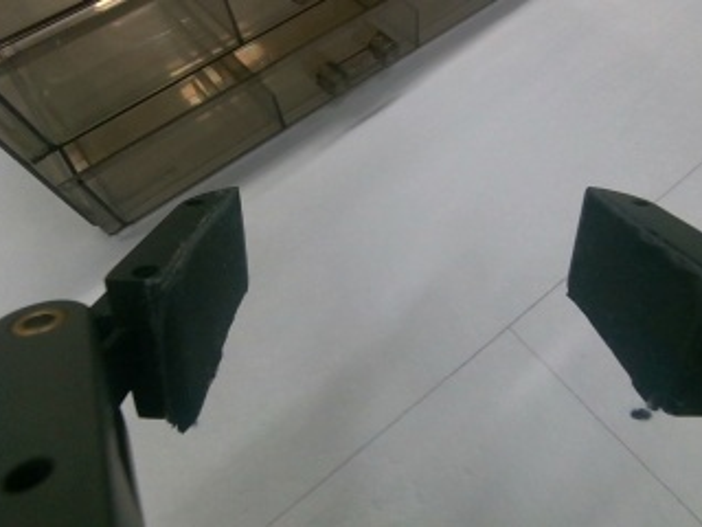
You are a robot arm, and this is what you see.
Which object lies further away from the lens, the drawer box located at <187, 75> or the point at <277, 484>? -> drawer box located at <187, 75>
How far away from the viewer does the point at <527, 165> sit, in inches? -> 7.0
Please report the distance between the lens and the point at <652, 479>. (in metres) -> 0.125
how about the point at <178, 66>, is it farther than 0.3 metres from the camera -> nope
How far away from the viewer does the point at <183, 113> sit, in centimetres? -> 17.3
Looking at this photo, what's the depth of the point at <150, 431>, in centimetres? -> 14.9
